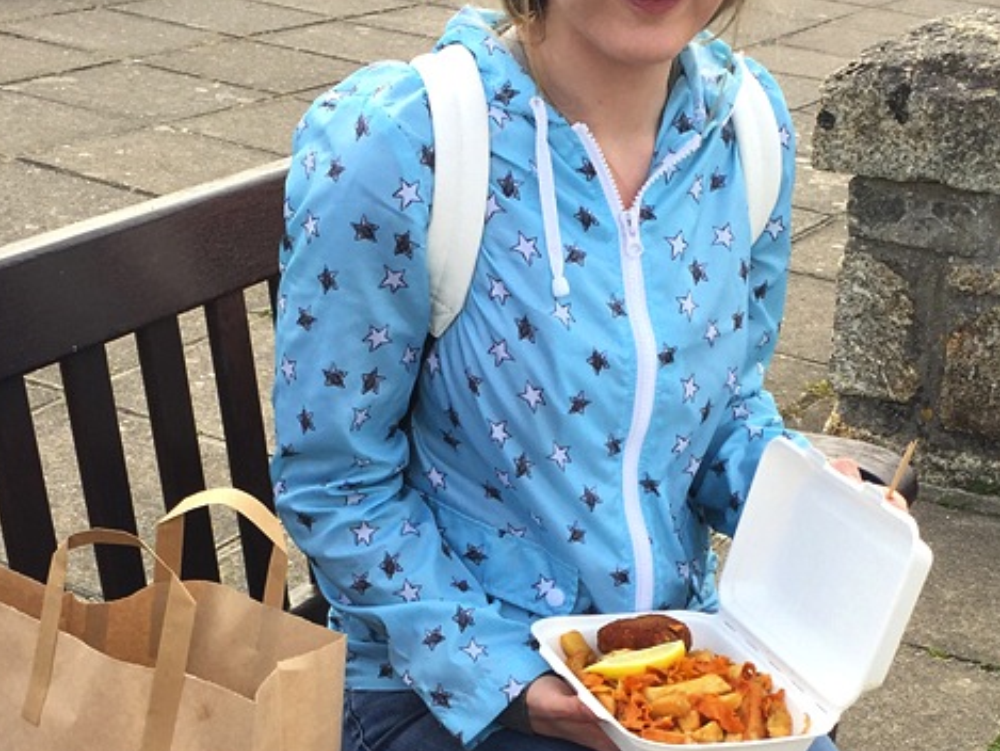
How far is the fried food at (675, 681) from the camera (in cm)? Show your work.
Opposite edges: (559, 635), (792, 731)
Real size ≈ 24.9 cm
Apparent size = √((792 - 559)² + (731 - 635)²) = 252 px
Focal length ≈ 1880 px
Distance from the camera = focal length × real size / apparent size = 1880 × 24.9 / 252 = 185.8 cm
